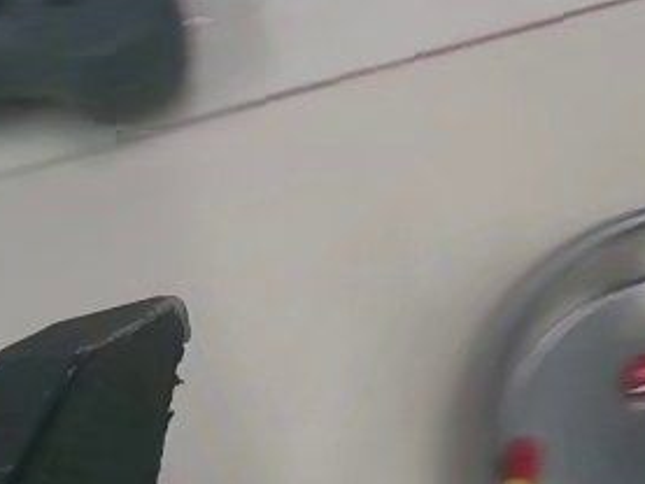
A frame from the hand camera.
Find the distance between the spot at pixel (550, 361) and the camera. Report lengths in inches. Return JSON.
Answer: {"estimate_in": 7.8}
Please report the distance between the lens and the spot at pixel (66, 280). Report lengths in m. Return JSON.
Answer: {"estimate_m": 0.238}
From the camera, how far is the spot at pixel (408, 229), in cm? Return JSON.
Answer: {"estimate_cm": 23.3}
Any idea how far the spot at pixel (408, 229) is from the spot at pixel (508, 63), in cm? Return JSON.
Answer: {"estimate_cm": 7.2}
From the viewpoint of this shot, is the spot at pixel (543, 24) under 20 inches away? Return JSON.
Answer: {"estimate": true}
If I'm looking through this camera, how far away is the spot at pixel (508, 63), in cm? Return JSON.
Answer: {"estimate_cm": 27.2}
